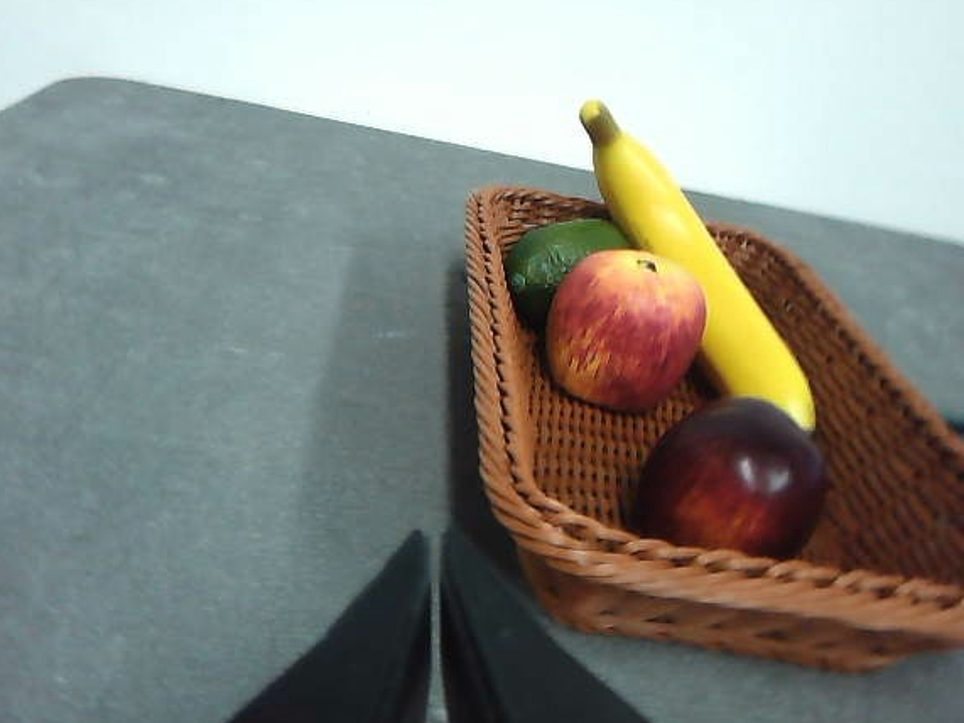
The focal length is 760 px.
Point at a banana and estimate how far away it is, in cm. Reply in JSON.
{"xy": [748, 358], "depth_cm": 36.2}
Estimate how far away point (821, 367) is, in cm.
37.7
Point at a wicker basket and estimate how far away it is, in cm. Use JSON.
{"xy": [871, 595], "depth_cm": 22.1}
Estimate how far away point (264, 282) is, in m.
0.42
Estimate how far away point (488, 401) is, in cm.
26.3
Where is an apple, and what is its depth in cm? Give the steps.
Location: (623, 331)
Endpoints: (599, 405), (649, 254)
Span in pixels = √((649 − 599)² + (405 − 254)²) = 159 px
True span ≈ 7.2 cm
Distance from the camera = focal length × true span / span in pixels = 760 × 7.2 / 159 = 34.4 cm
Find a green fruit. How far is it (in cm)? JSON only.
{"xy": [542, 257], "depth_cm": 38.8}
